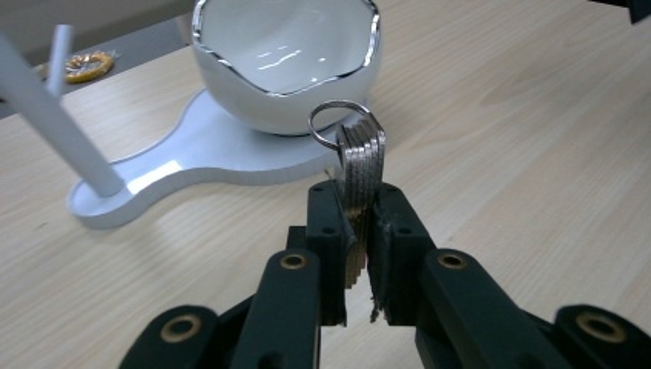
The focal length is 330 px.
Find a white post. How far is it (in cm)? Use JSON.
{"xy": [23, 93], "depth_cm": 17.8}
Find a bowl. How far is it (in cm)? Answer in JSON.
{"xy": [287, 51], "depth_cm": 28.5}
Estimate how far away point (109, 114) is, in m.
0.34
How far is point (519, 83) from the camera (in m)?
0.31
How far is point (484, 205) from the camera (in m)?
0.22
